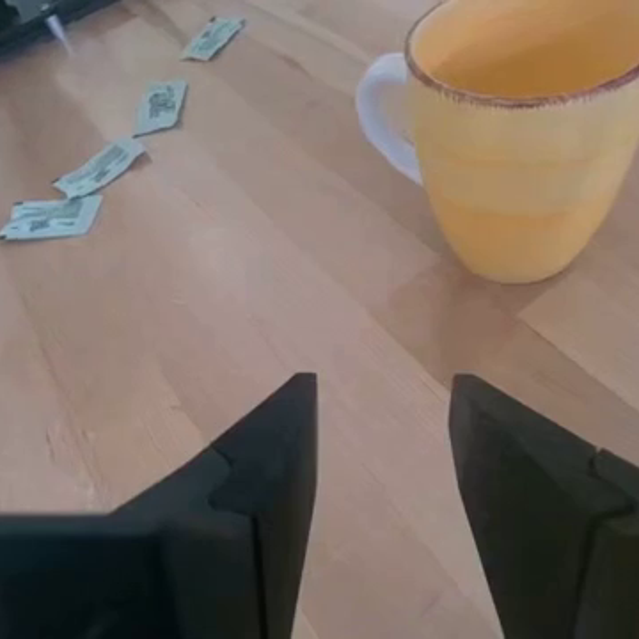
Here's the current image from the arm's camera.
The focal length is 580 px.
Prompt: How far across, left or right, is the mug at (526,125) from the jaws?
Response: Right by 50 mm

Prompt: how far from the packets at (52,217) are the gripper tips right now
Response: 324 mm

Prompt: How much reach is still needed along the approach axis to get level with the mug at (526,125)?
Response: 96 mm

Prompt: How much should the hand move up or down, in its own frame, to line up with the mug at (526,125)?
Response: Up by 49 mm

